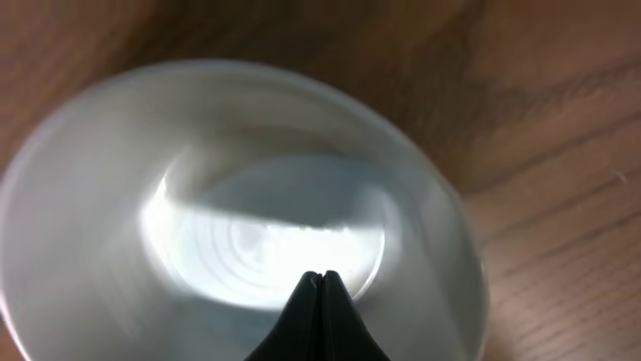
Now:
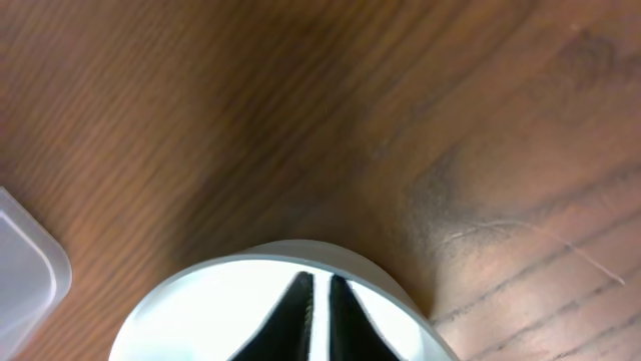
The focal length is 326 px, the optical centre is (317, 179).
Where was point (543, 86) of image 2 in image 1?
out of view
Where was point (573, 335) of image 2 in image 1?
[559, 235]
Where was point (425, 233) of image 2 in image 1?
[429, 106]
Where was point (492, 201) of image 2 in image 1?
[514, 73]
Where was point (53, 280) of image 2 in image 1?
out of view
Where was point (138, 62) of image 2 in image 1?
out of view
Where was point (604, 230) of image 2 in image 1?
[624, 121]
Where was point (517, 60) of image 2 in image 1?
out of view
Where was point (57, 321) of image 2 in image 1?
out of view
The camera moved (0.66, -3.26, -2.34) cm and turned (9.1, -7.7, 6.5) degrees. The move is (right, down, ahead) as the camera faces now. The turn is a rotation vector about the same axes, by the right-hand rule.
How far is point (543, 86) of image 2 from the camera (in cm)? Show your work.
In image 1: out of view, so can't triangulate
Depth by eye ≈ 11.1 cm
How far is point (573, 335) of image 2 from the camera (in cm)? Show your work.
In image 1: (559, 235)
Lens distortion: small
Corrected for the turn = (559, 235) rotated by (-9.1, 7.7, -6.5) degrees = (655, 265)
Disparity in x = 655 − 573 = 82 px
Pixels from centre = 655 − 317 = 338 px
Depth = (focal length × move right − pixels from centre × move ahead) / disparity = (326 × 0.66 − 338 × (-2.34)) / 82 = (215.16 − (-790.92)) / 82 = 1006.08 / 82 = 12.3 cm
